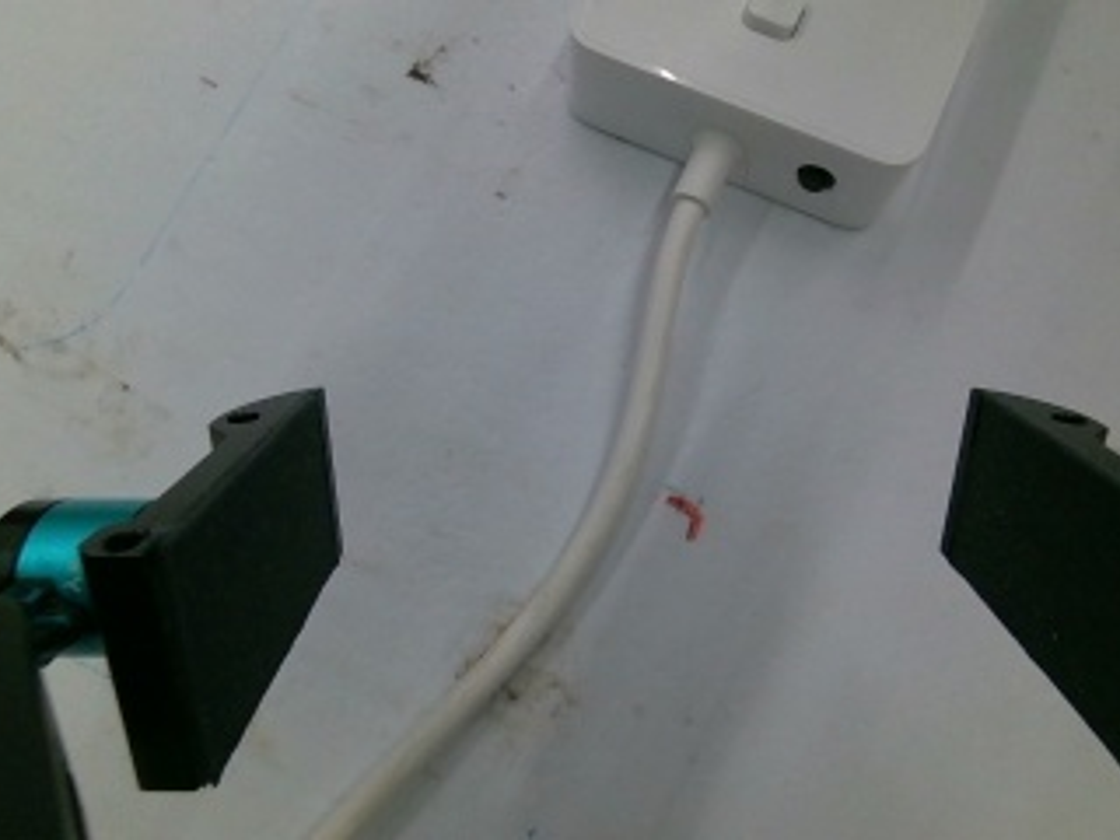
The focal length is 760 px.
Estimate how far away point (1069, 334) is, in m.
0.182
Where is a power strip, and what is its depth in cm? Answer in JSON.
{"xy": [817, 78], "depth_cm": 16.7}
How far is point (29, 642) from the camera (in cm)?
6.2
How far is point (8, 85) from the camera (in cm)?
20.6
